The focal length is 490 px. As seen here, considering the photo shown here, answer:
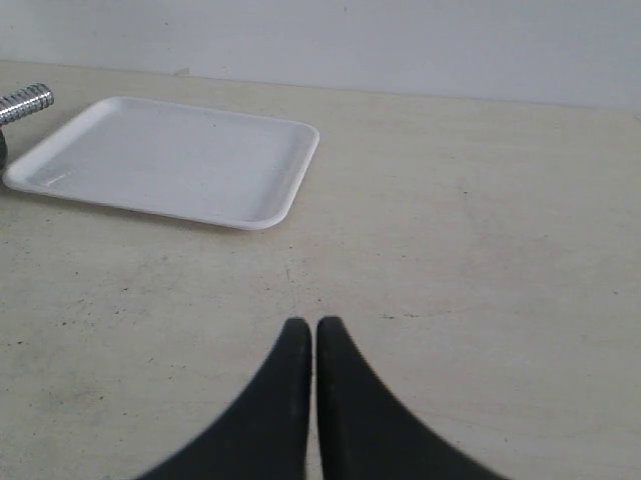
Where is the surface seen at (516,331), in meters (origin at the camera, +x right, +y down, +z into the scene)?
(0.133, 0.076, 0.335)

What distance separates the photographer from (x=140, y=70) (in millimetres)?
671

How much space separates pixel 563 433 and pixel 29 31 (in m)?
0.73

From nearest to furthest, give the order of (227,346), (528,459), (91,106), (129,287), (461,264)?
(528,459)
(227,346)
(129,287)
(461,264)
(91,106)

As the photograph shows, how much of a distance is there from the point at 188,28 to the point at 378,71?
246mm

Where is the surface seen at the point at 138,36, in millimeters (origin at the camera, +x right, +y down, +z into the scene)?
(-232, -236, 642)

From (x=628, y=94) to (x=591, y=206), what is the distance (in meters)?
0.26

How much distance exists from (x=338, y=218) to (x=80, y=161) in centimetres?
25.8

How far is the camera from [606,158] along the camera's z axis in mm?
541

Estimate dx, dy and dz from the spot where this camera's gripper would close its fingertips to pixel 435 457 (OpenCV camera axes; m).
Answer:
(0.015, -0.001, -0.057)

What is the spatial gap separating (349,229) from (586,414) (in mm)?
210

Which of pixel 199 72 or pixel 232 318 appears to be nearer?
pixel 232 318

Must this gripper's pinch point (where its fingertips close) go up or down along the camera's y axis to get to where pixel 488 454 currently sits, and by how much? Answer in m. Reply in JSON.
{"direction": "down", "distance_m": 0.093}

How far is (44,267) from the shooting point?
362 millimetres

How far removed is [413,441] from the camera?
0.07 m

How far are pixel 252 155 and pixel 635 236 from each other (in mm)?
359

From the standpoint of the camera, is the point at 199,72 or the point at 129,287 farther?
the point at 199,72

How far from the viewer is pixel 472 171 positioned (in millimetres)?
504

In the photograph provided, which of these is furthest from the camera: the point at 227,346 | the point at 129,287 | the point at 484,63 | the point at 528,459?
the point at 484,63

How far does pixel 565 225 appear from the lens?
0.44 metres

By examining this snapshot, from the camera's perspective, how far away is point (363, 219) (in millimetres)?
429

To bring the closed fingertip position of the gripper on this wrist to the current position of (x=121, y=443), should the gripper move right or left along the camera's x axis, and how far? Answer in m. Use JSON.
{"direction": "left", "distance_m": 0.102}

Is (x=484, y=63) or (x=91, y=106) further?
(x=484, y=63)

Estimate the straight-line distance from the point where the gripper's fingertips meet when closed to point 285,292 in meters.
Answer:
0.23

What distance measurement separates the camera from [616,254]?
0.41 metres

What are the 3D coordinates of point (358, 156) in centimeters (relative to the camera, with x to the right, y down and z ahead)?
(4.1, -6.6, 51.9)

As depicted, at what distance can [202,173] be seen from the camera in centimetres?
47.5
